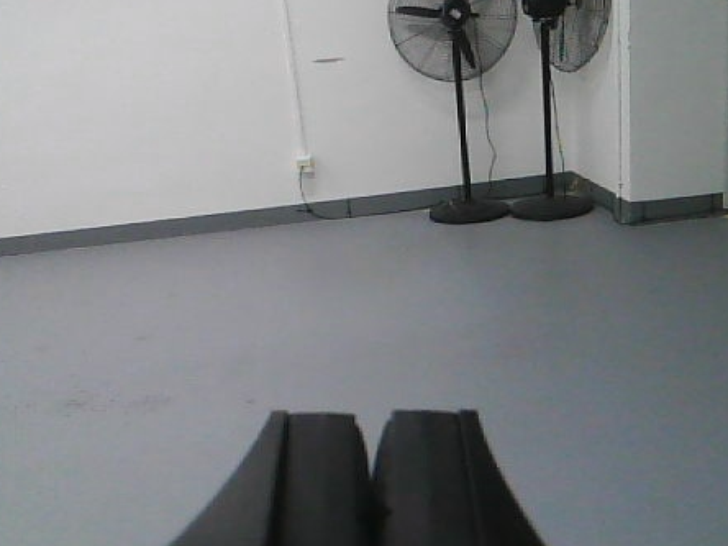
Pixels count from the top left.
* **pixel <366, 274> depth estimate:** 10 ft
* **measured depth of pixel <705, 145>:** 11 ft
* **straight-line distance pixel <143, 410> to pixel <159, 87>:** 7 ft
